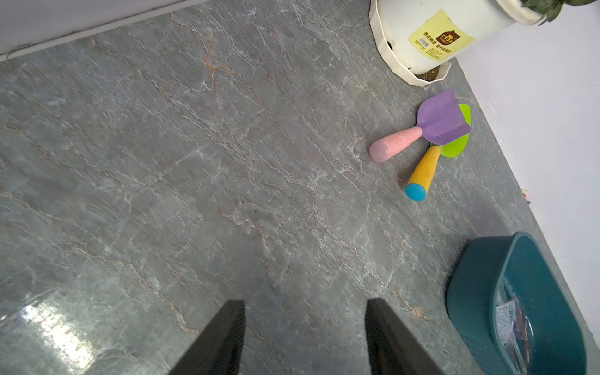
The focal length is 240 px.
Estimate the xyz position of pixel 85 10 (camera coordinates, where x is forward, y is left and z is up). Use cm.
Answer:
(18.8, 17.6, 13.6)

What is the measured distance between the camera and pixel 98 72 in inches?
7.46

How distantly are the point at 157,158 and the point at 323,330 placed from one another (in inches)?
8.74

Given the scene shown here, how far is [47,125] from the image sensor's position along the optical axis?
0.172m

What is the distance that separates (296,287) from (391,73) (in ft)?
0.999

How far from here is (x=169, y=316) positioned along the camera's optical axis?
19.3 cm

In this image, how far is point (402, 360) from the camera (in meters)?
0.067

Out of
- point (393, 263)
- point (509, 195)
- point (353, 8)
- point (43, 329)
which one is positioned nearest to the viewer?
point (43, 329)

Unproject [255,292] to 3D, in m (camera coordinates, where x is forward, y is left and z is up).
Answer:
(0.225, 0.041, -0.091)

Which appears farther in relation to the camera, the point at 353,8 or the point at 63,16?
the point at 353,8

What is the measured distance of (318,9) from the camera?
298 millimetres

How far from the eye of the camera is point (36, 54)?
17.4 cm

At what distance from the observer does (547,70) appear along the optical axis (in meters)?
0.374

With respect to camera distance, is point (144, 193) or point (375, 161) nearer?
point (144, 193)

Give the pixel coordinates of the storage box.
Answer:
[472,298]

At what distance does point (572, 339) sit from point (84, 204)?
0.646 metres

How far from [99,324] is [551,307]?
1.900 feet

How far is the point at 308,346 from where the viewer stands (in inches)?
9.48
